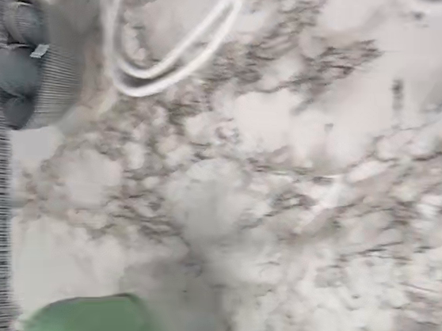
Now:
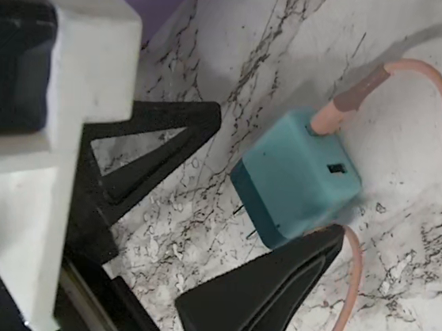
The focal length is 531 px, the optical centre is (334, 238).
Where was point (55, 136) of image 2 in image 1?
moved
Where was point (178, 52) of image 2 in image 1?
out of view
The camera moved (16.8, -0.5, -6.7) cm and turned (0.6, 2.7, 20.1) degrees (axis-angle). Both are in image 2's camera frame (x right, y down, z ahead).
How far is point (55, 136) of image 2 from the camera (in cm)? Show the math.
Match in image 1: it moved, so can't triangulate
Depth ≈ 12.0 cm
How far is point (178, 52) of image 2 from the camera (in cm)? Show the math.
Match in image 1: out of view, so can't triangulate
Depth ≈ 29.2 cm
